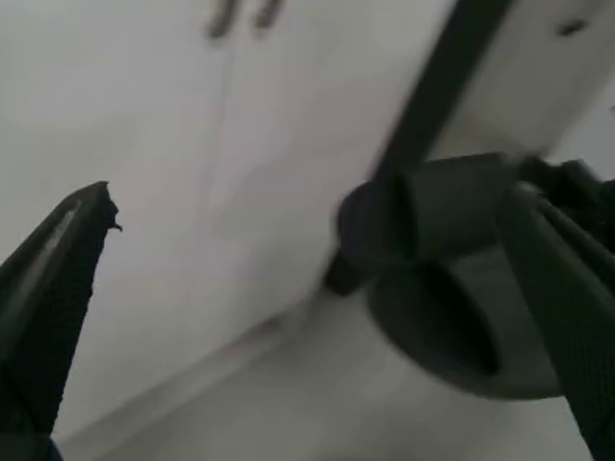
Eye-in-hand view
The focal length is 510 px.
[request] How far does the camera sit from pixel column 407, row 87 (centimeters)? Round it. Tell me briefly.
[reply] The camera is separated from pixel column 407, row 87 by 60cm.
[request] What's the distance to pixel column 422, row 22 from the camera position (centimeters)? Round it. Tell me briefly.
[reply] Looking through the camera, pixel column 422, row 22 is about 54cm away.
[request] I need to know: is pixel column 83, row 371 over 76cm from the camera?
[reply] no
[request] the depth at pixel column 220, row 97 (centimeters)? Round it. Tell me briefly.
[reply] In this image, the depth of pixel column 220, row 97 is roughly 39cm.
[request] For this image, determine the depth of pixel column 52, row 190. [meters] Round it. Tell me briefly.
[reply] The camera sees pixel column 52, row 190 at a depth of 0.32m.
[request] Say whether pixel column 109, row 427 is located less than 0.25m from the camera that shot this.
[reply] no
